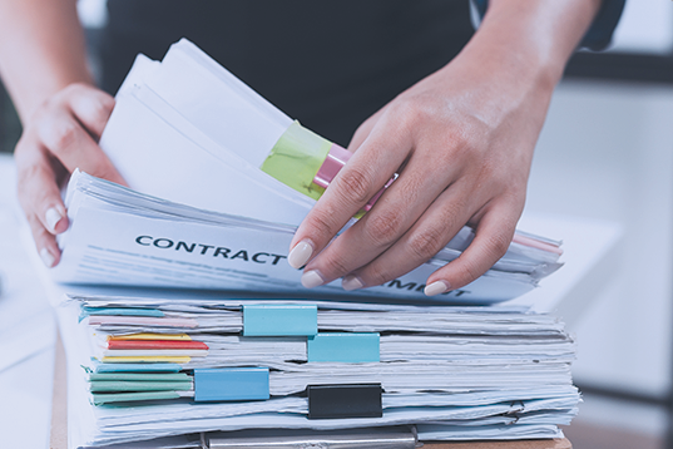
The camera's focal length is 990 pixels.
**What's the distance to the metal clipboard clip at [308, 444] from the camera position? In cm, please. Round it. Say it as you would aloud.**
Forty-three centimetres

**The black binder clip at [345, 400] — how long is it? In cm, please. Round it. Say it as you would aloud.**
Three centimetres

**Need the teal binder clip at [232, 384]'s length. In cm, please. Round it. Say it as you would aloud.**
Three centimetres

**How distant is the black binder clip at [345, 400] from the teal binder clip at [232, 384]? In cm, please. Round it. Say it as you would aloud.**
Five centimetres

